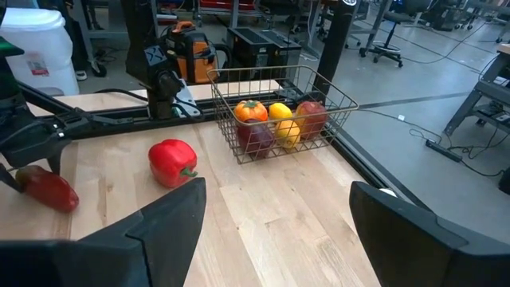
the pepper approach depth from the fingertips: 24.7 cm
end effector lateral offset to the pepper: left 33.2 cm
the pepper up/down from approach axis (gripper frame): down 14.8 cm
